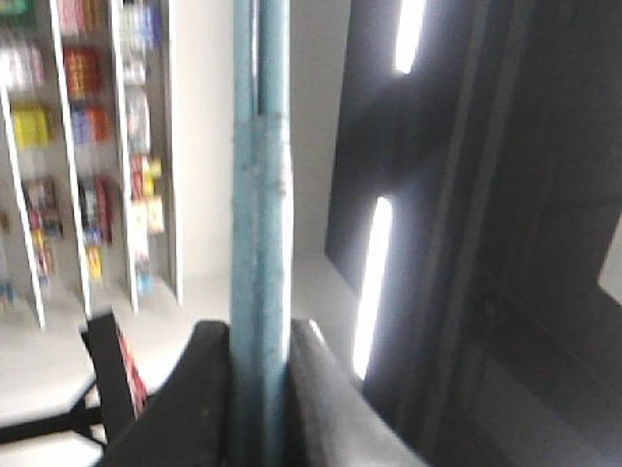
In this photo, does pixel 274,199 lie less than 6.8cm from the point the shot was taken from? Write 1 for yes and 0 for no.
0
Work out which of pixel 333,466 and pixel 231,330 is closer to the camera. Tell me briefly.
Pixel 333,466 is closest.
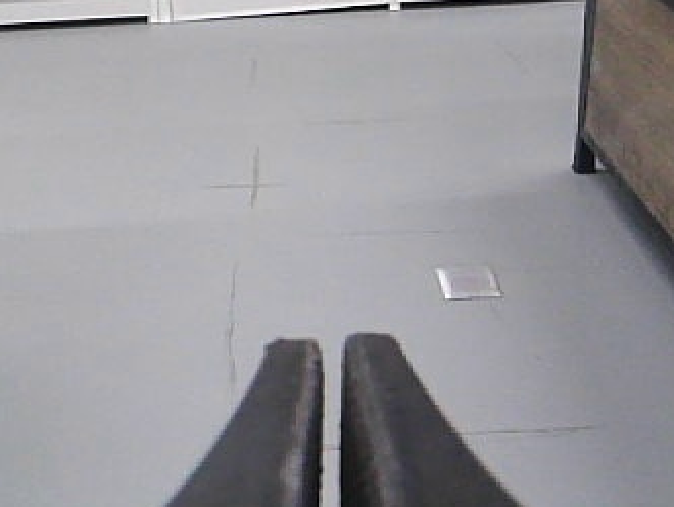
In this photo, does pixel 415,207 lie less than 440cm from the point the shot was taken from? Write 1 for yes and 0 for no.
1
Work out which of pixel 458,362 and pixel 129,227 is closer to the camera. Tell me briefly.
Pixel 458,362 is closest.
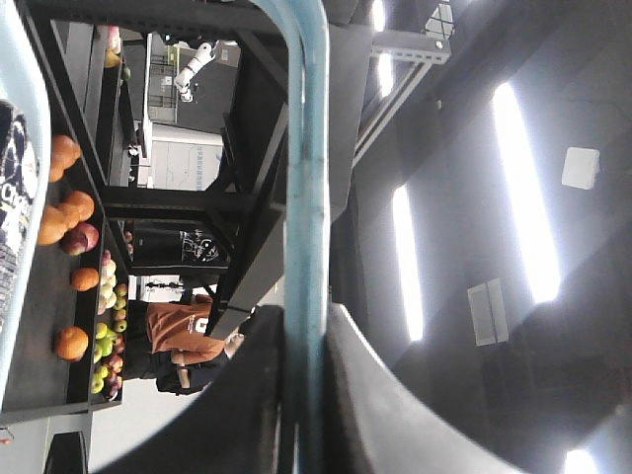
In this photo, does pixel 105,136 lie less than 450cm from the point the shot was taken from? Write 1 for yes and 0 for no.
1
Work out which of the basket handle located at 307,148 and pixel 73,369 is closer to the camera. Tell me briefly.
The basket handle located at 307,148 is closest.
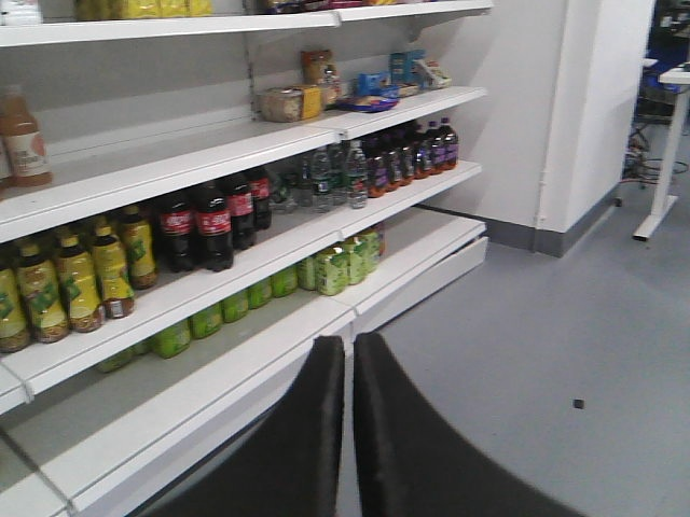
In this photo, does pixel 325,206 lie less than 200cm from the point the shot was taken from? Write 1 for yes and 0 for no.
1
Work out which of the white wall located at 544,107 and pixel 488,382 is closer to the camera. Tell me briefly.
Pixel 488,382 is closest.
